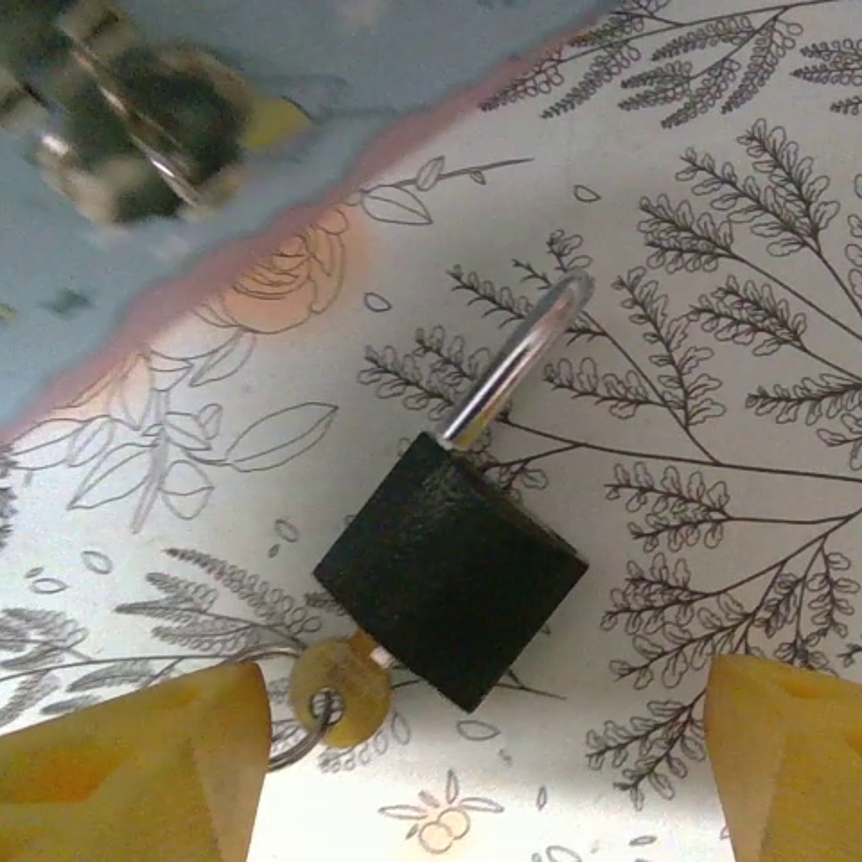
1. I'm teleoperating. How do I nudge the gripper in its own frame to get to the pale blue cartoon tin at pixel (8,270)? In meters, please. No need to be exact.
Left 0.08 m, then up 0.05 m, then forward 0.05 m.
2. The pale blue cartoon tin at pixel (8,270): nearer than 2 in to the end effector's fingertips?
No.
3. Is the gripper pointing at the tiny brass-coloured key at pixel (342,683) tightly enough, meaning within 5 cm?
Yes.
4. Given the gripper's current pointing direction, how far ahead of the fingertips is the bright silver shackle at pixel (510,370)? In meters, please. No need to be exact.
Approx. 0.04 m.
